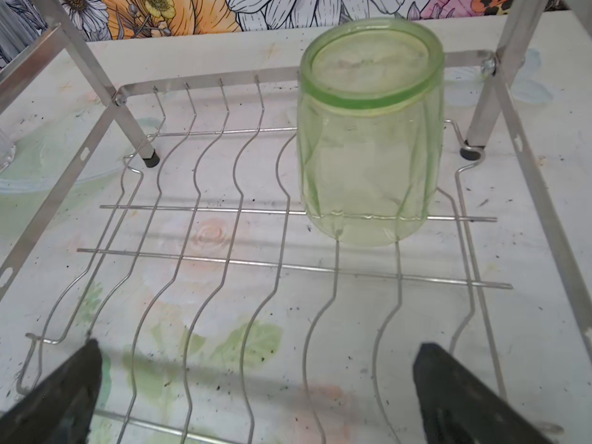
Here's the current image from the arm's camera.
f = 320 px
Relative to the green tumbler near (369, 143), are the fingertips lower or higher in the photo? Lower.
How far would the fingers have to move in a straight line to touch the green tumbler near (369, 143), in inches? 3.6 in.
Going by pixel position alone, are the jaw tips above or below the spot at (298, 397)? Above.
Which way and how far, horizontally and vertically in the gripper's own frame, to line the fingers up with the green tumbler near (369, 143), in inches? Right 1.9 in / up 1.5 in.
